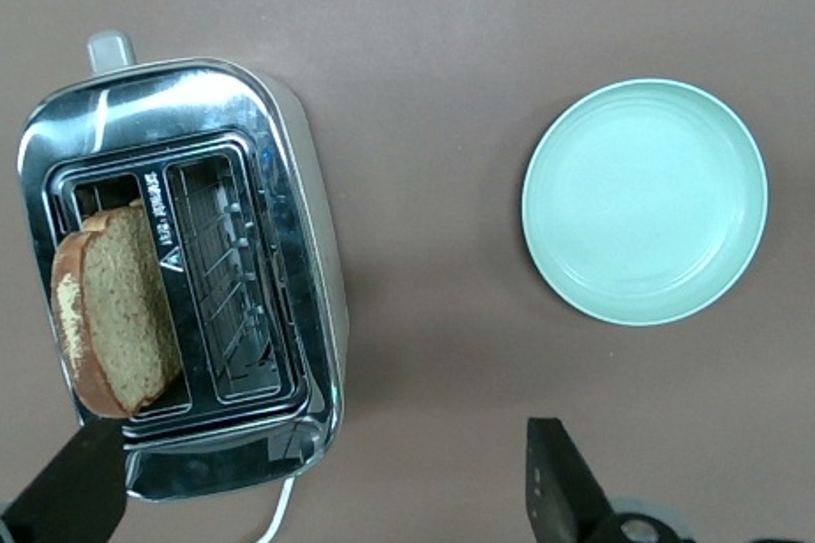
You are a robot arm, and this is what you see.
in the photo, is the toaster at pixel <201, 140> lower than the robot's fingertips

No

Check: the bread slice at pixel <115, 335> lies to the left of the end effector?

Yes

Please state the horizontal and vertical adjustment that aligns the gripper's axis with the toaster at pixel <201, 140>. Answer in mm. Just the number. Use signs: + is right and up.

-82, 63

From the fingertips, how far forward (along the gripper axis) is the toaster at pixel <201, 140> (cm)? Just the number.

21.3

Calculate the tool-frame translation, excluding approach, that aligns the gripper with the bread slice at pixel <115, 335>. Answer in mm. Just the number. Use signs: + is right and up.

-123, -38

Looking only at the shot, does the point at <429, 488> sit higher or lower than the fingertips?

Lower

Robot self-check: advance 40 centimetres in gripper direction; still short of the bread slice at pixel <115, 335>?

No

